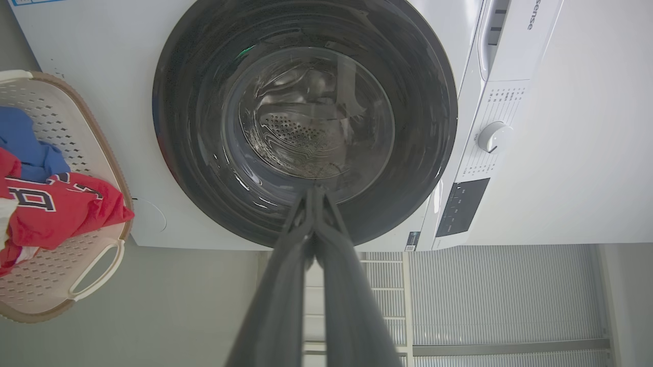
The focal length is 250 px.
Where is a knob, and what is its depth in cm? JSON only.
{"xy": [493, 136], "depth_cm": 44.1}
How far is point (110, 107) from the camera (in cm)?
43.0
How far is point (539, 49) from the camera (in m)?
0.38
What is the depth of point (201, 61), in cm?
36.0
